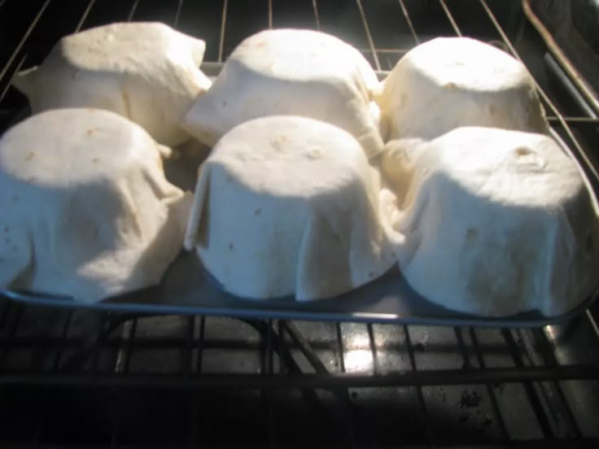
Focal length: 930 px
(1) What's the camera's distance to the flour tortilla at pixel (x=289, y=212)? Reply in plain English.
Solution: Along the camera's viewing axis, the flour tortilla at pixel (x=289, y=212) is 434 millimeters out.
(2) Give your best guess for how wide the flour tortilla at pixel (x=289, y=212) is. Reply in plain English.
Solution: The flour tortilla at pixel (x=289, y=212) is approximately 100 millimeters in width.
